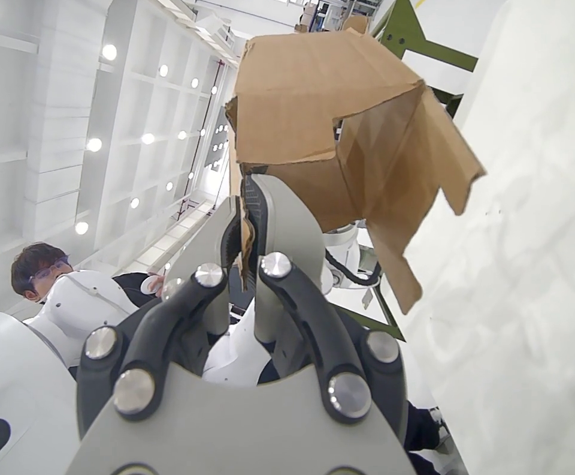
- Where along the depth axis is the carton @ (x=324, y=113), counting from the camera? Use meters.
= 0.123
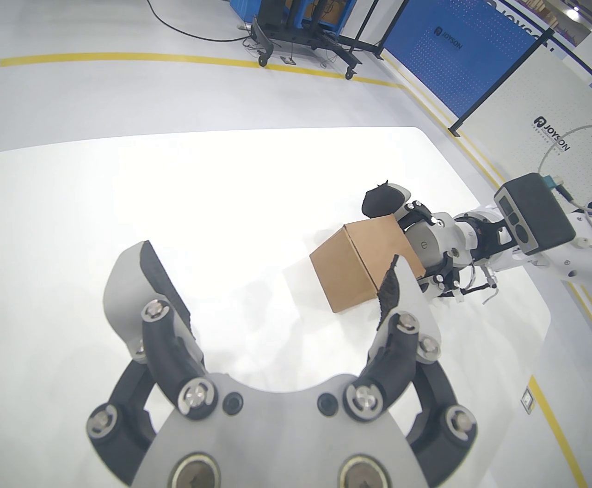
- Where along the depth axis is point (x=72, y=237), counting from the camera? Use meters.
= 0.204
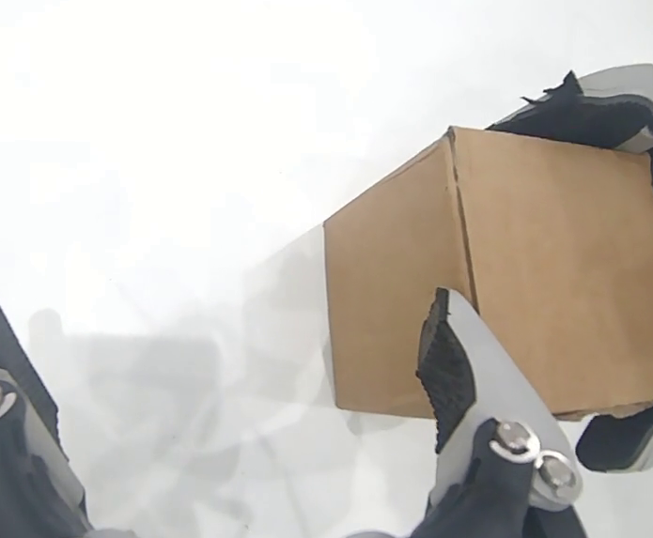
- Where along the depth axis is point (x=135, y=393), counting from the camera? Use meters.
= 0.153
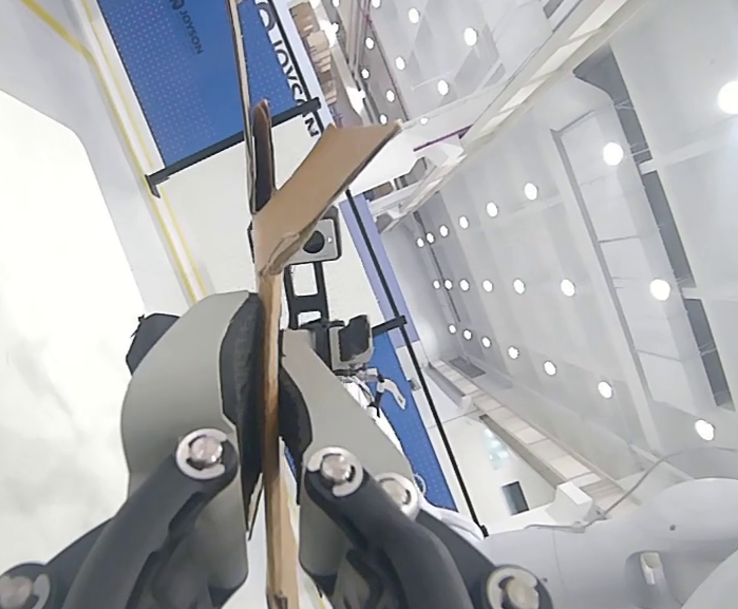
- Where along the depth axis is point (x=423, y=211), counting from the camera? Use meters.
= 7.234
